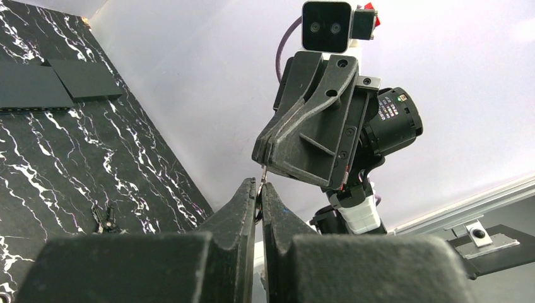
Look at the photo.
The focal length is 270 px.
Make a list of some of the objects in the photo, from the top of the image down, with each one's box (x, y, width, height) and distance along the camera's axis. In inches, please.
black box: [42, 59, 81, 44]; 25.8 in
black box: [0, 62, 74, 52]; 20.3 in

